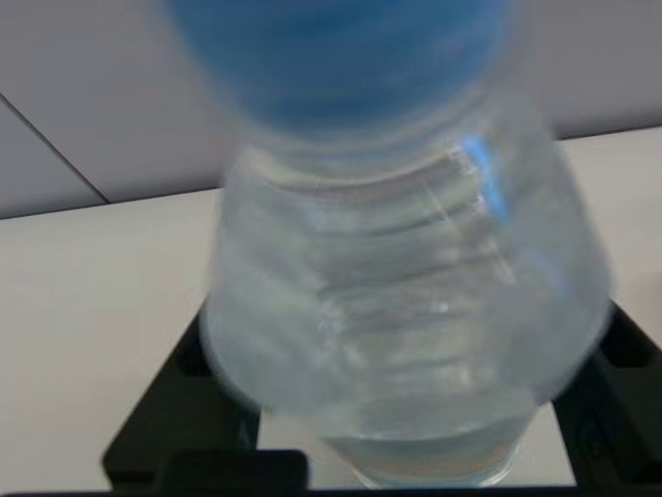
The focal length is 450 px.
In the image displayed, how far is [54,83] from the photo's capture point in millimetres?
225

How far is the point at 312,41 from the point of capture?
21.3cm

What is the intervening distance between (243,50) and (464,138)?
0.396 ft

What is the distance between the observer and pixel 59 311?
25.1cm

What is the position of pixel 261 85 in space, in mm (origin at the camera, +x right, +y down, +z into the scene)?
(-35, -84, 234)

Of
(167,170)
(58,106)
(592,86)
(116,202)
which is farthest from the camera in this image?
(116,202)

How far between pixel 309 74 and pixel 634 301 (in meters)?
0.18

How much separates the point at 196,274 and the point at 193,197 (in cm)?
5.8

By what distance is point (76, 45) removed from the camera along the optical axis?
208 mm

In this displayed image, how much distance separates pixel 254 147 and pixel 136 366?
132 mm

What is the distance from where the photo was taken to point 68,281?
0.26 m

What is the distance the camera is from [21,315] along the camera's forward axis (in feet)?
0.84

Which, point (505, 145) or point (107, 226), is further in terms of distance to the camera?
point (107, 226)

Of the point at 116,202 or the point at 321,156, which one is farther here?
the point at 116,202

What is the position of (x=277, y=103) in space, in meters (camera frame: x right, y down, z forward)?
(-0.028, -0.077, 0.241)

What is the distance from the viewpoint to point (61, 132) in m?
0.25

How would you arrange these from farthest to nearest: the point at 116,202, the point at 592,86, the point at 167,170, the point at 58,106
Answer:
the point at 116,202, the point at 167,170, the point at 58,106, the point at 592,86

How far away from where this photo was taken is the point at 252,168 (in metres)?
0.27

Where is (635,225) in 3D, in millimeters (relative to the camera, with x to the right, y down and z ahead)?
(144, -11, 198)

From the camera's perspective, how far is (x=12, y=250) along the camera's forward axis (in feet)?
0.95

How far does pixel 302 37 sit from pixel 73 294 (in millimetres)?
184

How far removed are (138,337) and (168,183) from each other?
3.92 inches

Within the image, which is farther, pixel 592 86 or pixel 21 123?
pixel 21 123
